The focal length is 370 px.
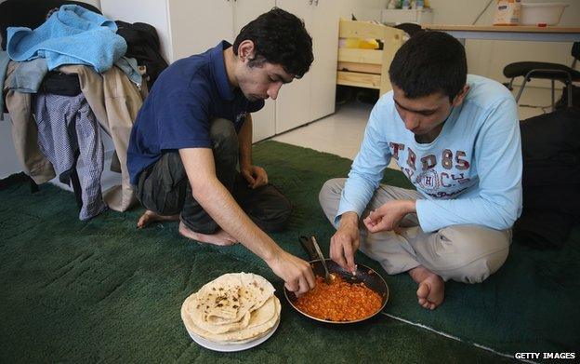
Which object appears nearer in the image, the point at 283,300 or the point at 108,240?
the point at 283,300

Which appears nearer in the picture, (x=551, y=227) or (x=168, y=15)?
(x=551, y=227)

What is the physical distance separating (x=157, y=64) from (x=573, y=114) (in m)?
1.79

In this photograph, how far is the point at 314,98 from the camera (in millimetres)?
3082

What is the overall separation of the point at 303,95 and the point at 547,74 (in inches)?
65.0

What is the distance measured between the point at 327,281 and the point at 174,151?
58cm

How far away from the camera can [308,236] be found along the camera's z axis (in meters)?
1.40

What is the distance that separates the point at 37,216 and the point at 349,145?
184 cm

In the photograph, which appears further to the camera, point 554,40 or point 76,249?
point 554,40

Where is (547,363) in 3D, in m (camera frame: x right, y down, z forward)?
(0.62, 0.44, 0.89)

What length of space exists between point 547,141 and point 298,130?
5.72 feet

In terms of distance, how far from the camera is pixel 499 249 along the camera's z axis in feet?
3.22

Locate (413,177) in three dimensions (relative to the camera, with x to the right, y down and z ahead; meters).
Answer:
(0.38, -0.01, 1.16)

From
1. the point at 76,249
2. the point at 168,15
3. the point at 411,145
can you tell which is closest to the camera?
the point at 411,145

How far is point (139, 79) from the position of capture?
153 centimetres

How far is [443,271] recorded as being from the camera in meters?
1.01

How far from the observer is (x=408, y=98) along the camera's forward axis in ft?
2.72

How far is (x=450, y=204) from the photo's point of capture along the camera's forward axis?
999 mm

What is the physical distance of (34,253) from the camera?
1.25 m

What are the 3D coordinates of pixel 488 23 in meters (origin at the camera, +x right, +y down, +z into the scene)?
(2.52, -2.01, 4.72)

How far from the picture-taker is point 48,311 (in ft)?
3.31

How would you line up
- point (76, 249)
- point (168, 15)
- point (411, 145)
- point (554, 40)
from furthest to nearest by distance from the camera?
1. point (554, 40)
2. point (168, 15)
3. point (76, 249)
4. point (411, 145)

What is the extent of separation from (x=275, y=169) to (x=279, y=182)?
0.19m
